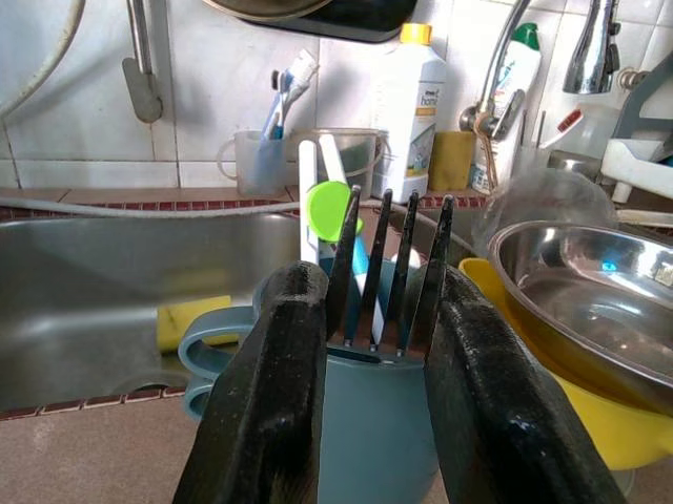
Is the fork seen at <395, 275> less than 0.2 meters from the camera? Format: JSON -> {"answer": true}
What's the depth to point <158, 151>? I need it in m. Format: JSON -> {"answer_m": 0.554}
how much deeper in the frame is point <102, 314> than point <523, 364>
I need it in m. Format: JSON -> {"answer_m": 0.454}
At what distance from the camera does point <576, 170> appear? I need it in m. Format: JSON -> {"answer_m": 0.681}
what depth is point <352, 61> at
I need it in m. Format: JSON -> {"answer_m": 0.581}
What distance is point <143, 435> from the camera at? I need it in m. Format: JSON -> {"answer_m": 0.208}
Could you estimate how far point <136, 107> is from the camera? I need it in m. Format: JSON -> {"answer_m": 0.464}
